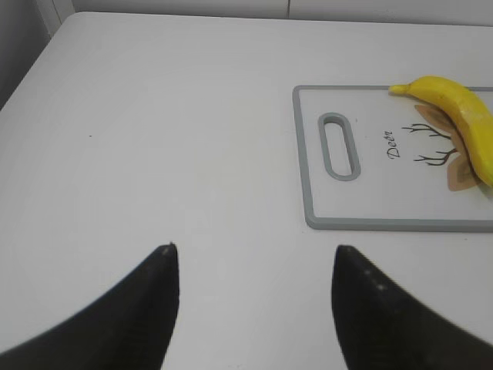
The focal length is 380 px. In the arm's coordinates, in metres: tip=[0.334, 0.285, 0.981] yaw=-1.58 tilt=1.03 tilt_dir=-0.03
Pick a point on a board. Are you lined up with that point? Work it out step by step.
Board: pixel (316, 154)
Where the gripper would land, going straight down: below the image
Error right in the image ≈ 0.085 m
Error up in the image ≈ 0.249 m
Image right, in the arm's axes = (cos(yaw), sin(yaw)) = (cos(-1.58), sin(-1.58)) = (-0.009, -1.000)
Image up, in the arm's axes = (-sin(yaw), cos(yaw)) = (1.000, -0.009)
Move = error right × image right + error up × image up = 0.085 × (-0.009, -1.000) + 0.249 × (1.000, -0.009) = (0.248, -0.087) m
New position = tip + move = (0.334, 0.285) + (0.248, -0.087) = (0.582, 0.198) m
Length of the move = √(0.248² + (-0.087)²) = 0.263 m
Lined up (within 0.02 m)? 0.263 ≥ 0.02, so no
